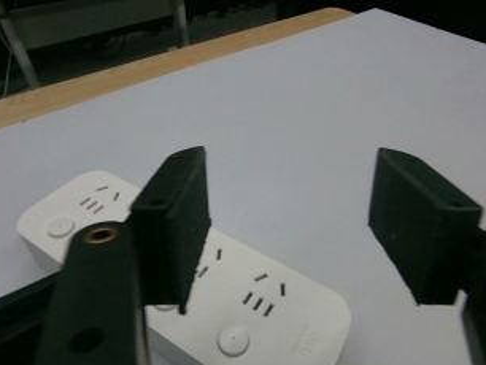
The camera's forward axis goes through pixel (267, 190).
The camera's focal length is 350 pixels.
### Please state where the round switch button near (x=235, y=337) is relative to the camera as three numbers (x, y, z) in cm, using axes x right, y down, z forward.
(-1.5, 6.9, 16.3)

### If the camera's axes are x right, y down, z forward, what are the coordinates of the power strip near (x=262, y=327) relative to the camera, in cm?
(-0.2, 6.7, 16.9)

